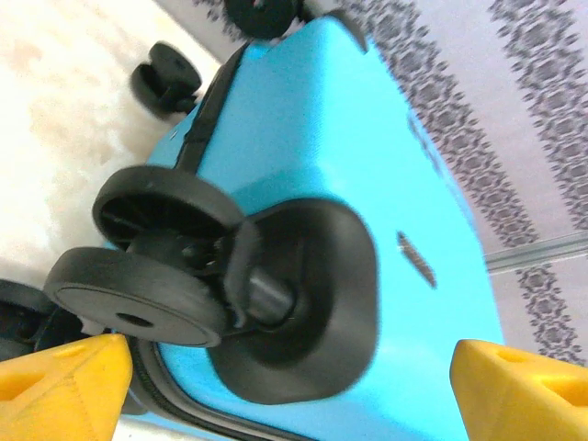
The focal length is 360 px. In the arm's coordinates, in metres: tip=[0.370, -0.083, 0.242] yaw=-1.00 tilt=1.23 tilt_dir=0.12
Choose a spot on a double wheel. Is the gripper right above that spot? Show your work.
Double wheel: at (138, 299)
Spot straight below the gripper: (272, 358)
Gap right in the picture ≈ -0.027 m
Gap up in the picture ≈ 0.015 m
Picture right, in the arm's axes = (cos(yaw), sin(yaw)) = (cos(-1.00), sin(-1.00)) = (0.540, -0.841)
Picture up, in the arm's axes = (-sin(yaw), cos(yaw)) = (0.841, 0.540)
Move = gap right × picture right + gap up × picture up = -0.027 × (0.540, -0.841) + 0.015 × (0.841, 0.540) = (-0.002, 0.031) m
New position = tip + move = (0.370, -0.083) + (-0.002, 0.031) = (0.368, -0.052) m
Distance to move = √((-0.002)² + 0.031²) = 0.031 m
Lined up (within 0.02 m)? 0.031 ≥ 0.02, so no
